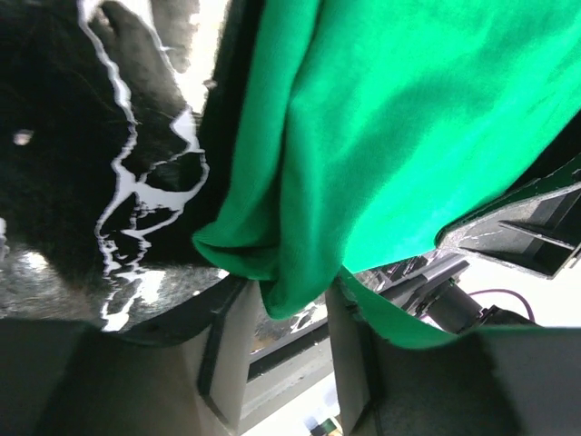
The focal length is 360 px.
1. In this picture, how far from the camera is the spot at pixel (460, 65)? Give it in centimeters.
11.8 cm.
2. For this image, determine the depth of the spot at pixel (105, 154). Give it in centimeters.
7.8 cm.
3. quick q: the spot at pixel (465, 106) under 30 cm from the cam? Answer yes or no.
Yes.
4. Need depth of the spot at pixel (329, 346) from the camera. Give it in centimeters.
34.2 cm.
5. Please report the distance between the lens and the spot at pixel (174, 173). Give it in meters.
0.094 m.
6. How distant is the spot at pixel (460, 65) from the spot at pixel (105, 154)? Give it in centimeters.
11.3 cm.
